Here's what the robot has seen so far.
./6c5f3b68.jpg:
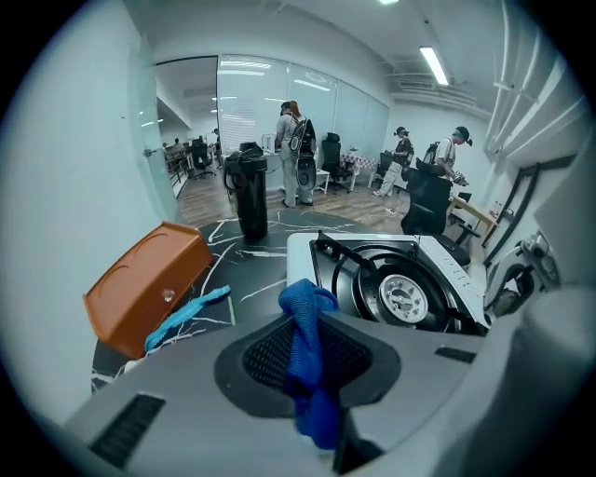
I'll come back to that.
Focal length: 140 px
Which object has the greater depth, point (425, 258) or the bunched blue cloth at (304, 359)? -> point (425, 258)
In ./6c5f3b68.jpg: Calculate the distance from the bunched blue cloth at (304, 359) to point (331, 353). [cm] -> 2.3
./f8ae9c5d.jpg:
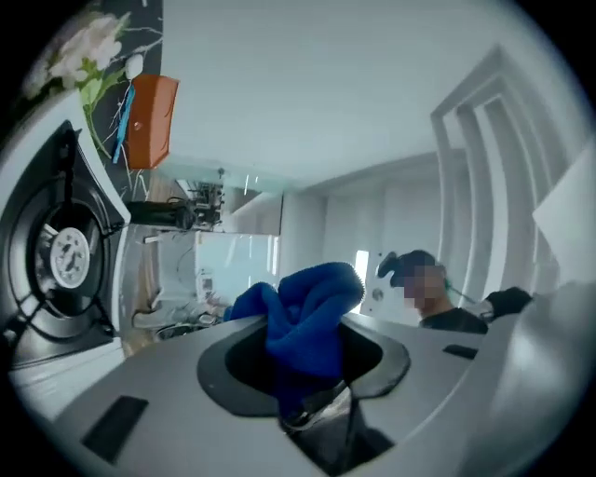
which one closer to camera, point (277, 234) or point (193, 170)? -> point (193, 170)
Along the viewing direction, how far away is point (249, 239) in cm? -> 271.0
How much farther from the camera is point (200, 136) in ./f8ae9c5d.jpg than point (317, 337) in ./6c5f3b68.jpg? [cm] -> 94.3
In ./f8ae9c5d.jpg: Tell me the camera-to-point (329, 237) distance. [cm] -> 299.0
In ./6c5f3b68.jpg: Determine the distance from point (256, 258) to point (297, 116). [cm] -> 210.2
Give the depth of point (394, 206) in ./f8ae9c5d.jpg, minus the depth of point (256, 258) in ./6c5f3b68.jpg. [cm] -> 139.6
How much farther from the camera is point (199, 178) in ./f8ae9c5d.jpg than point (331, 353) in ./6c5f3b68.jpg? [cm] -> 187.7
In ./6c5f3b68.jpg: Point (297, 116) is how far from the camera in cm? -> 152.0
